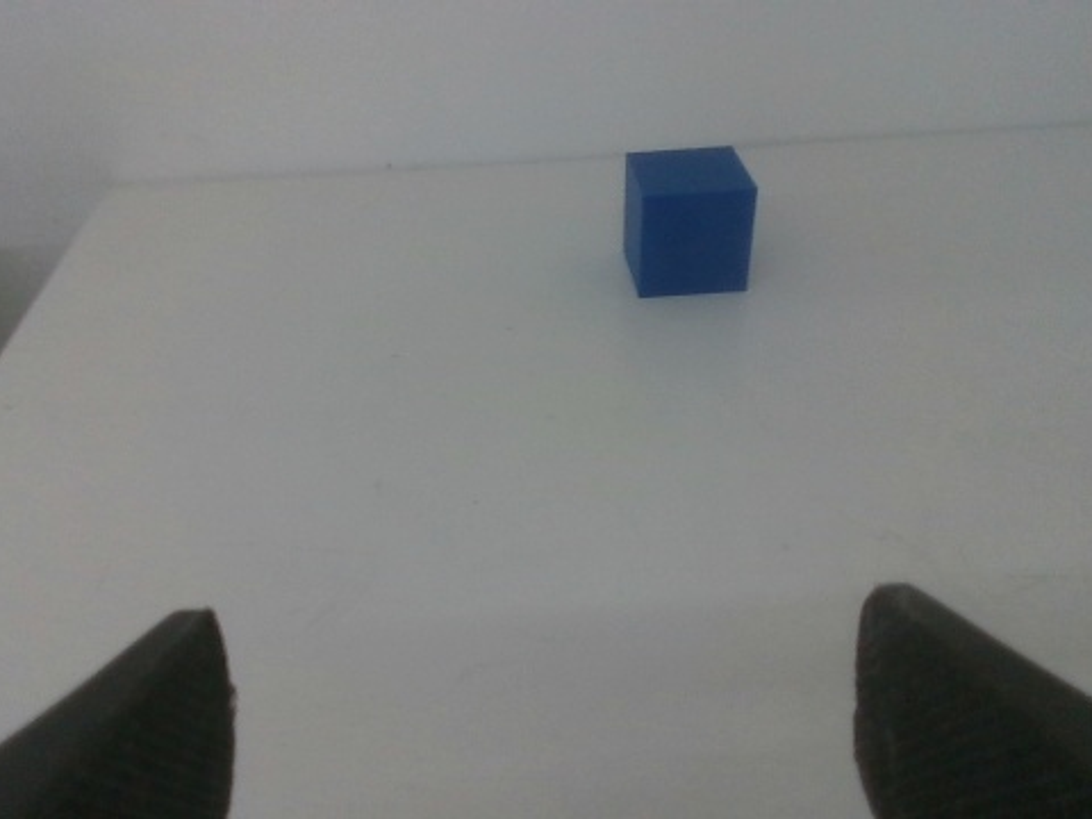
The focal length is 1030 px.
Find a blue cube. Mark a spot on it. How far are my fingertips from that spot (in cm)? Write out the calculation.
Where the fingertips would meet: pixel (551, 677), depth ~ 11.9 cm
Blue cube: pixel (688, 185), depth ~ 44.2 cm
Ahead = object depth - fingertip depth = 44.2 - 11.9 = 32.3 cm
Right of the fingertips ~ 6.9 cm
Down from the fingertips ~ -12.7 cm
Straight-line distance = sqrt(ahead**2 + right**2 + down**2) = sqrt(32.3**2 + 6.9**2 + (-12.7)**2) = 35.4 cm
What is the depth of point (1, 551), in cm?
35.3
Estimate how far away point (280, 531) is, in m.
0.354
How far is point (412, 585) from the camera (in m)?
0.329
